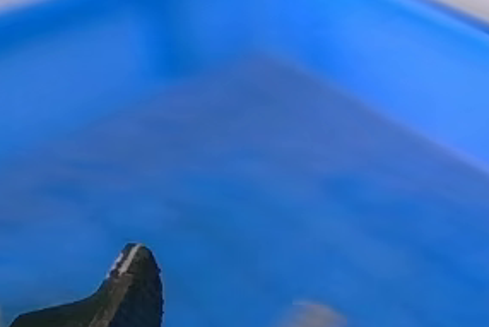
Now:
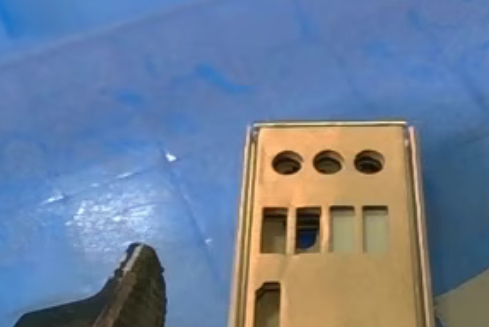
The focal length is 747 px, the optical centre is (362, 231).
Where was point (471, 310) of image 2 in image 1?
out of view
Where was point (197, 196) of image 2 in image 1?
out of view
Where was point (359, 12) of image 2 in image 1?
out of view
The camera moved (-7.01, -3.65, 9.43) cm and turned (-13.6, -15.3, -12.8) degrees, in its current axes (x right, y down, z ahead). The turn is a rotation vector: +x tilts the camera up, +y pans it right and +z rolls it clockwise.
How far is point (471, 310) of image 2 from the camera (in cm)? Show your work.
In image 1: out of view, so can't triangulate
Depth by eye: about 19.8 cm
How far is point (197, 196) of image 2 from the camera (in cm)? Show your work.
In image 1: out of view, so can't triangulate
Depth by eye: about 22.4 cm
